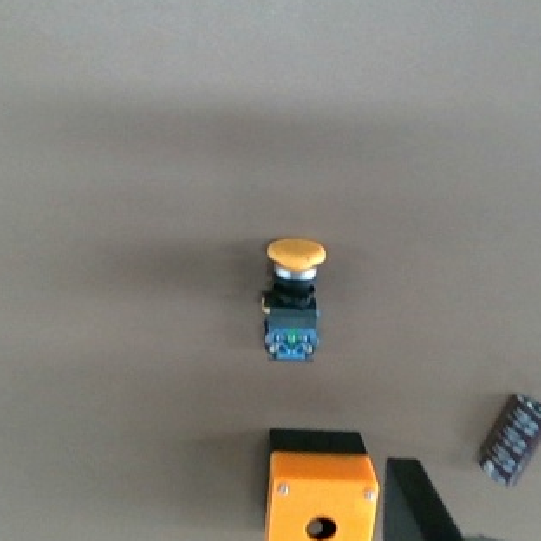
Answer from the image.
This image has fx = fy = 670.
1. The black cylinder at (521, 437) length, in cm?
6.4
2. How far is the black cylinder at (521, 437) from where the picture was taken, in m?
0.484
